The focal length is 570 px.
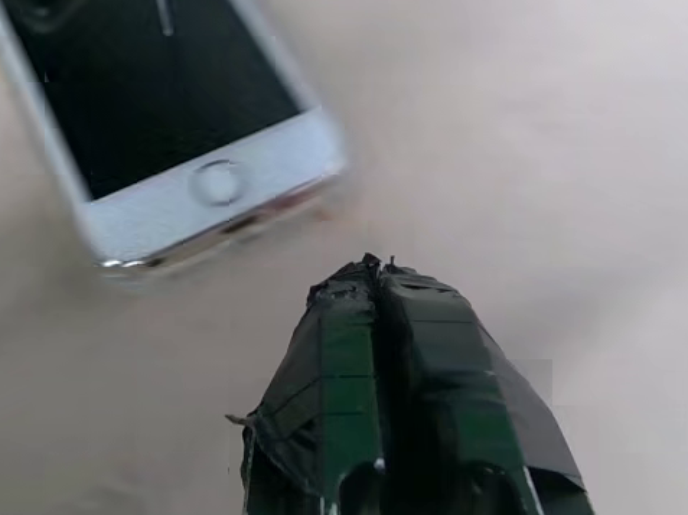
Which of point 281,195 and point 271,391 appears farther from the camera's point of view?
point 281,195

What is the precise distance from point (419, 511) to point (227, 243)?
0.073 meters

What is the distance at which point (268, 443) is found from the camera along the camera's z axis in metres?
0.060

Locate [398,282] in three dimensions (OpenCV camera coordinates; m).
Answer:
(0.008, 0.004, 0.086)

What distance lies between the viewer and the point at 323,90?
0.437 feet

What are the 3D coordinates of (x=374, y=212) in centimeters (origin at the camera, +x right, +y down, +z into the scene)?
(0.7, -1.0, 12.7)

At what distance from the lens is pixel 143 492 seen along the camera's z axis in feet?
0.306

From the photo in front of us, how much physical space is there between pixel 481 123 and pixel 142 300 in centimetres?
8.9

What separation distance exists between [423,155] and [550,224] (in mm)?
34

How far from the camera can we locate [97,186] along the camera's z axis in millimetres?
115

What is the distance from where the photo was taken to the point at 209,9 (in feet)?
0.443

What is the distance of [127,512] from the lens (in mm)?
92

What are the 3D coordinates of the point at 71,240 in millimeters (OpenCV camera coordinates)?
(-57, -4, 117)

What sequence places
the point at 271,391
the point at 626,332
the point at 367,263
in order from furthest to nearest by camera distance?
1. the point at 626,332
2. the point at 367,263
3. the point at 271,391

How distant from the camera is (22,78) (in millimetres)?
122

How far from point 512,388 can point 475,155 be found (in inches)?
3.25

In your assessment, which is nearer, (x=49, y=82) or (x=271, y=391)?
(x=271, y=391)

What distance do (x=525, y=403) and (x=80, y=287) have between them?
9.0 cm

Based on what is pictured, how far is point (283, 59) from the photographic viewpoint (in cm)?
13.3

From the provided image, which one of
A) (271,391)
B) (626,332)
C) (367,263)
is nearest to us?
(271,391)

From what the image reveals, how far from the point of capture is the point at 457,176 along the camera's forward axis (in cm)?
13.4

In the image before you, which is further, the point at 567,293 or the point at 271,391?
the point at 567,293

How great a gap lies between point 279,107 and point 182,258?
0.041 metres
